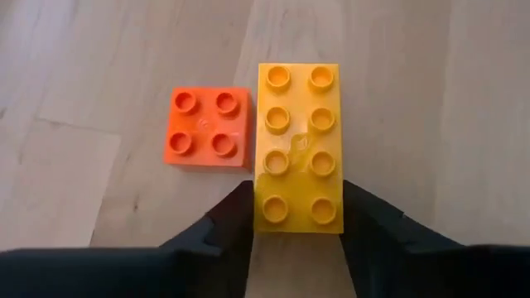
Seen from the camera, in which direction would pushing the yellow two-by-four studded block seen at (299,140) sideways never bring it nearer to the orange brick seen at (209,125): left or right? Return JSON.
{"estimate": "right"}
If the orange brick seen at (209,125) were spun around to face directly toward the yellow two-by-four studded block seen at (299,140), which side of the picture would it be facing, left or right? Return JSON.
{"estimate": "right"}
